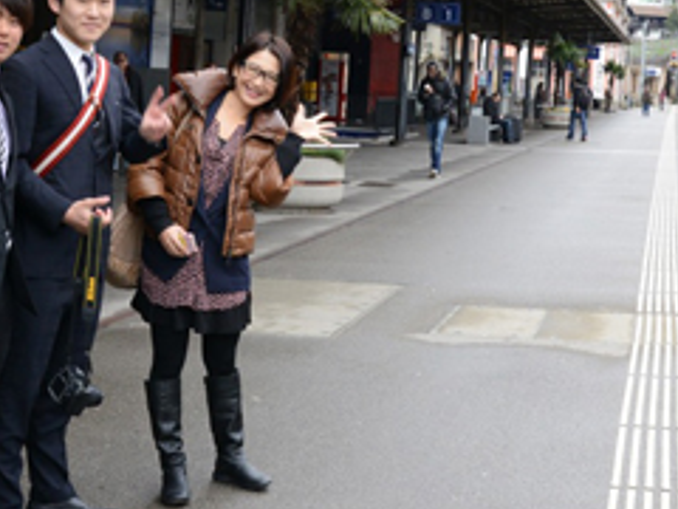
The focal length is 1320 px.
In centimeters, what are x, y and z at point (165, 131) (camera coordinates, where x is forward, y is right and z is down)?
(479, -61, -44)

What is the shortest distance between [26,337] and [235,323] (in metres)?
0.84

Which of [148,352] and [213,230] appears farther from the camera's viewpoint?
[148,352]

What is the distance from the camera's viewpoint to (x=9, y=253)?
14.1 ft

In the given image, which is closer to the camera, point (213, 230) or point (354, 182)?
point (213, 230)

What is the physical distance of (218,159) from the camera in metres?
4.95

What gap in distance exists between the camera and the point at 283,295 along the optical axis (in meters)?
10.1

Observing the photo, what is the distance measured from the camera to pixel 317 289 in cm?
1044

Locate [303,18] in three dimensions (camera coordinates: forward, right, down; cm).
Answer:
(1636, -43, -292)

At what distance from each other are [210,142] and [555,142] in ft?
110

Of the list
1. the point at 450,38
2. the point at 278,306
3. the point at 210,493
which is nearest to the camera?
the point at 210,493

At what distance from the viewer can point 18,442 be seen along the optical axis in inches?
179

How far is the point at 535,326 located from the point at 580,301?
49.1 inches

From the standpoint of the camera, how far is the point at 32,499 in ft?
16.3

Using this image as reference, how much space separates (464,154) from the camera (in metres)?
29.4

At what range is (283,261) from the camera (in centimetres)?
1200

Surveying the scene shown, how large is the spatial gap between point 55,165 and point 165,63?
16.6 m

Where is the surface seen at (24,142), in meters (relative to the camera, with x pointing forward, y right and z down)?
(4.44, -1.02, -0.37)

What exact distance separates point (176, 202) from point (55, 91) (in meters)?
0.65

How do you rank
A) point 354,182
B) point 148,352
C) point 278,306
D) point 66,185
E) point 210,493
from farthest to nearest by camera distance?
1. point 354,182
2. point 278,306
3. point 148,352
4. point 210,493
5. point 66,185

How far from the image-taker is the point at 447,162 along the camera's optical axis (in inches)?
1030

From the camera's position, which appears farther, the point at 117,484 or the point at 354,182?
the point at 354,182

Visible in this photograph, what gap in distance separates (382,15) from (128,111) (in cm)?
1323
